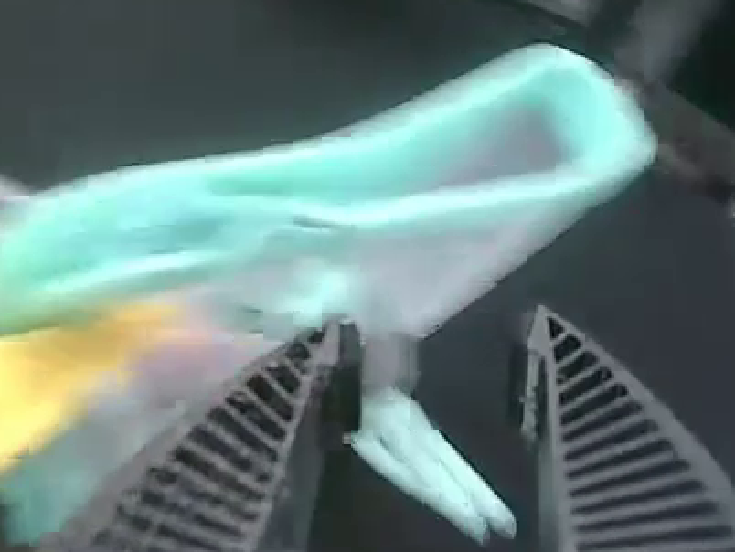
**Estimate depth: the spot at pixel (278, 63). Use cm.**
~44.7 centimetres.

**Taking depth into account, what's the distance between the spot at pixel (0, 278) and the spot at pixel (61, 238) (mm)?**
~12 millimetres.

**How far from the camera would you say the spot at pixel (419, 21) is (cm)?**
~49.5 centimetres.

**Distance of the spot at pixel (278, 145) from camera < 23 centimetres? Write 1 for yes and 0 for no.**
0

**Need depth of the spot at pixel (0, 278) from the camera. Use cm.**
~15.0 centimetres.

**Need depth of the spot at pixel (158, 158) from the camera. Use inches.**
~15.5 inches.

